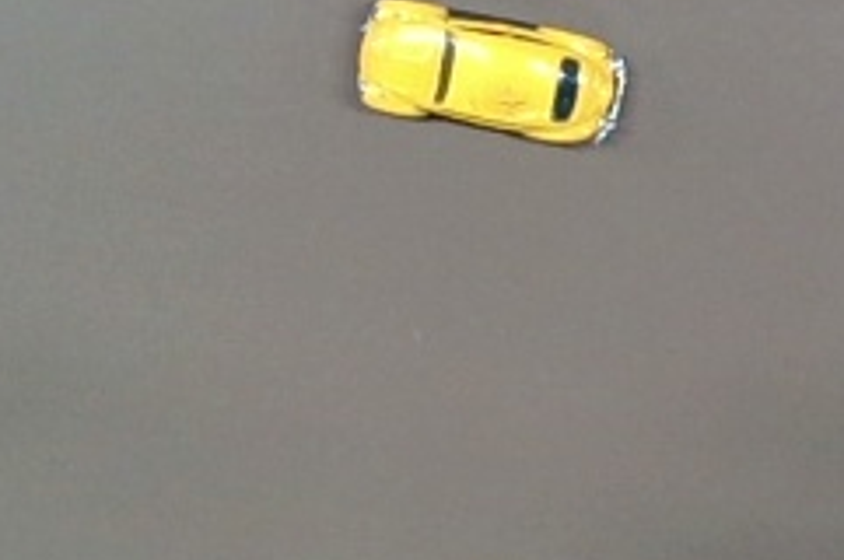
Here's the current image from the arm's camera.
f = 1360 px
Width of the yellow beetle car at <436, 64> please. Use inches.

1.7 in wide.

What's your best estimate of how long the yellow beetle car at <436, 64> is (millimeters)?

Roughly 107 mm.

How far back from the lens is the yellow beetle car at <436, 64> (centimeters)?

About 54.3 cm.

